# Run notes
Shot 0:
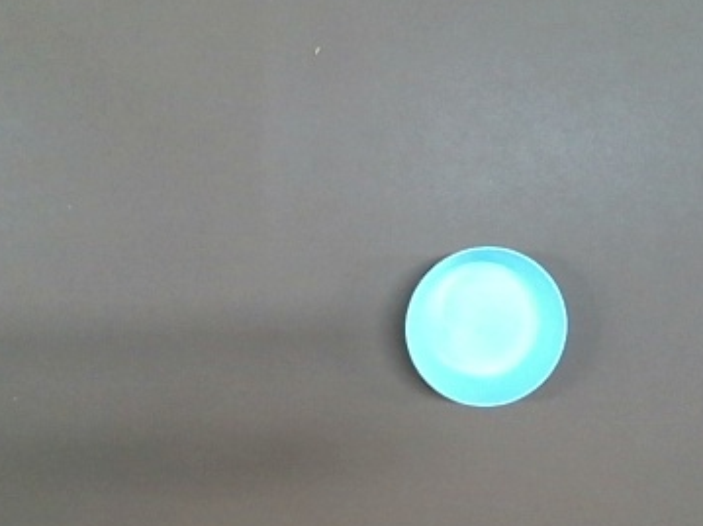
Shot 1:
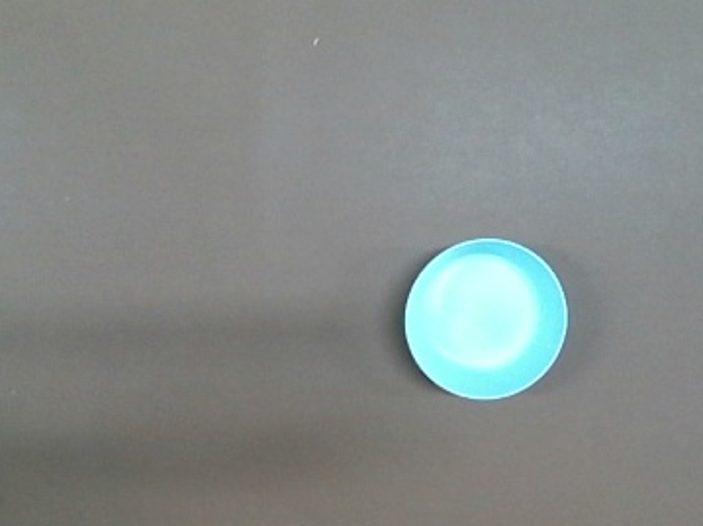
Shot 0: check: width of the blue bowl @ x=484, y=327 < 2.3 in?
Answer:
No.
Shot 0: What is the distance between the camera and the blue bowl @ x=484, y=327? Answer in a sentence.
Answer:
It's roughly 23.6 in from the lens.
